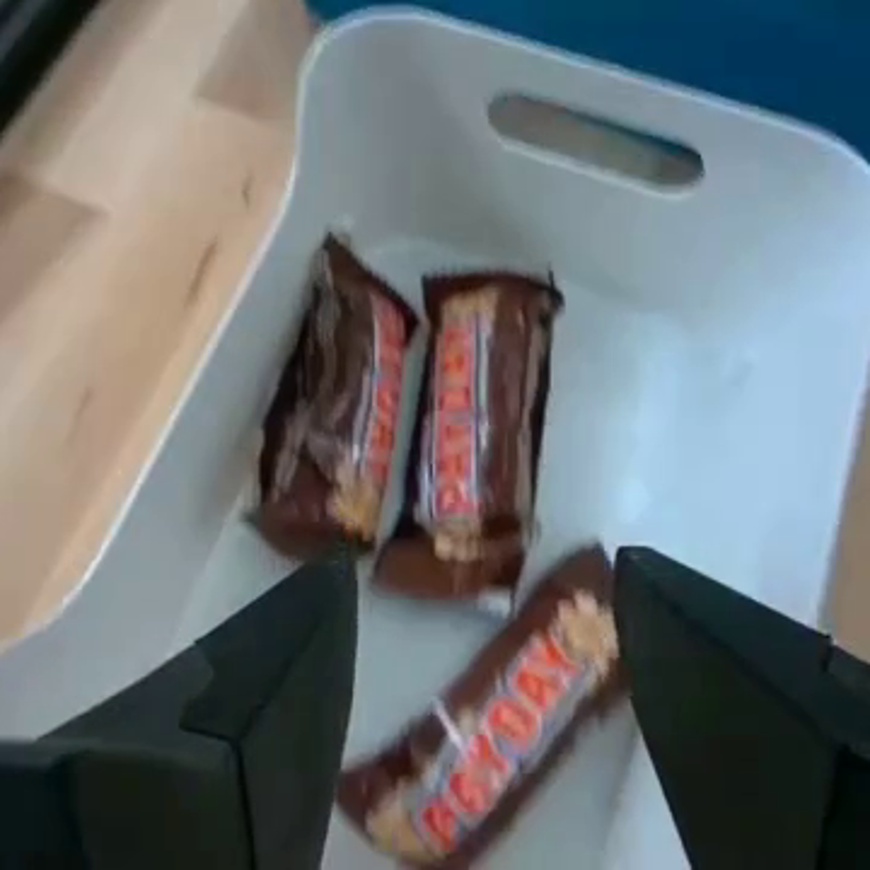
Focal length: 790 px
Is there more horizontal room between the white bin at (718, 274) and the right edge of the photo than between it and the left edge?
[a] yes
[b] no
b
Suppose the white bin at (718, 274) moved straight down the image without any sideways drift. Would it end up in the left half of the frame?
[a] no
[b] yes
a
